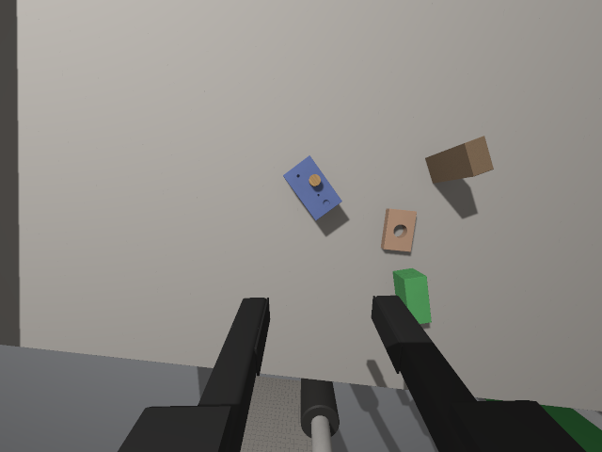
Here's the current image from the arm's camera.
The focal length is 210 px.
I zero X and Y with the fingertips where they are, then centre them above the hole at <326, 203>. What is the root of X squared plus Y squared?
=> about 7.0 centimetres
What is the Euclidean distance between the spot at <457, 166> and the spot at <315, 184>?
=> about 25.0 centimetres
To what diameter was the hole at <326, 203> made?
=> about 1.3 centimetres
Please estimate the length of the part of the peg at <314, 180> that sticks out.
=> about 1.5 centimetres
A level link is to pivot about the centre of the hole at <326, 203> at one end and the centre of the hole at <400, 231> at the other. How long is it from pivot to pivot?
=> about 17.1 centimetres
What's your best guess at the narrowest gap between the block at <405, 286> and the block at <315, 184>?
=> about 19.8 centimetres
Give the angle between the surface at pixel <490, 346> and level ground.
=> about 0 deg
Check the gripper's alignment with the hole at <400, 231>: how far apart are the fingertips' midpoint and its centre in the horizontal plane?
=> about 19.8 centimetres
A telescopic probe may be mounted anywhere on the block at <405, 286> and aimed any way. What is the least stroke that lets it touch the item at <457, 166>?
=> about 18.9 centimetres
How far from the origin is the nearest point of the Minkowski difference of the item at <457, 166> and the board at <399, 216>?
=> about 7.1 centimetres
